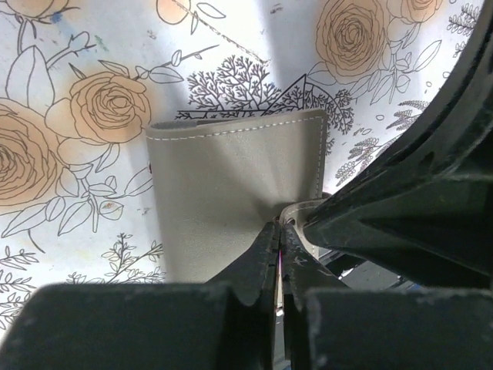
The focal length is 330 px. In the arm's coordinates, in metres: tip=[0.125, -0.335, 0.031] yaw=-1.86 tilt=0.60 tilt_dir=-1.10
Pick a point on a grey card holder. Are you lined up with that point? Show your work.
Grey card holder: at (237, 167)
Spot straight below the gripper: (259, 207)
Gap right in the picture ≈ -0.015 m
Gap up in the picture ≈ 0.031 m
Picture right, in the arm's axes = (cos(yaw), sin(yaw)) = (cos(-1.86), sin(-1.86)) = (-0.285, -0.958)
Picture up, in the arm's axes = (-sin(yaw), cos(yaw)) = (0.958, -0.285)
Move = gap right × picture right + gap up × picture up = -0.015 × (-0.285, -0.958) + 0.031 × (0.958, -0.285) = (0.034, 0.006) m
New position = tip + move = (0.125, -0.335) + (0.034, 0.006) = (0.159, -0.329) m
Distance to move = √(0.034² + 0.006²) = 0.035 m
Lined up (within 0.02 m)? 0.035 ≥ 0.02, so no
